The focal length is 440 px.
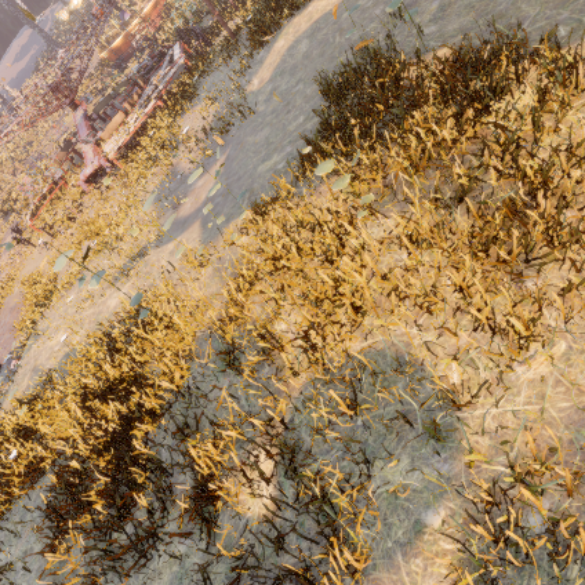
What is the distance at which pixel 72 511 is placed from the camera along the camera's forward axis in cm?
644

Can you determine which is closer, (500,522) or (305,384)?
(500,522)

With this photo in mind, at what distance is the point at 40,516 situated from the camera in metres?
6.78

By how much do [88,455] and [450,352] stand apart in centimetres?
574

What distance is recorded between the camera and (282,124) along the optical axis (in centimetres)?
1026

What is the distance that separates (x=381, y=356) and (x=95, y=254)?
39.0 feet

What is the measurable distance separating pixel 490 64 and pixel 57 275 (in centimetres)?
1523

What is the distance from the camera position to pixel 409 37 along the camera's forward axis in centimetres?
849

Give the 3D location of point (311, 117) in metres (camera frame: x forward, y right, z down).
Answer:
(9.36, 0.40, -3.63)

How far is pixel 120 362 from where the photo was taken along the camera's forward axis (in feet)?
25.7

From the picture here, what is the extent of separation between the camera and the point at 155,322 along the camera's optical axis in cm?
795

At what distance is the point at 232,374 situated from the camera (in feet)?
20.8

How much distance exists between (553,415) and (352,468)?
1972mm

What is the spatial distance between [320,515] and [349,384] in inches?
56.0

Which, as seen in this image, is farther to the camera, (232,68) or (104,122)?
(104,122)

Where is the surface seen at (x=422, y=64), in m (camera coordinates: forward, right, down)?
(7.52, 2.19, -3.81)

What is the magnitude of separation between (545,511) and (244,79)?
13340 millimetres

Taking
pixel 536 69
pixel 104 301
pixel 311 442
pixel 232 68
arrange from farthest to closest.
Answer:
pixel 232 68 → pixel 104 301 → pixel 536 69 → pixel 311 442

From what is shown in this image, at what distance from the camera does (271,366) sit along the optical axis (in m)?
5.95

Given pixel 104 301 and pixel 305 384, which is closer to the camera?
pixel 305 384

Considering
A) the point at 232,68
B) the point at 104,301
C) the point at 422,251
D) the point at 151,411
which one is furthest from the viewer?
the point at 232,68

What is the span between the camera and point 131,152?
18.0 metres

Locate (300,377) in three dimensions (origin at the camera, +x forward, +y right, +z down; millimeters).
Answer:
(5554, 100, 1083)
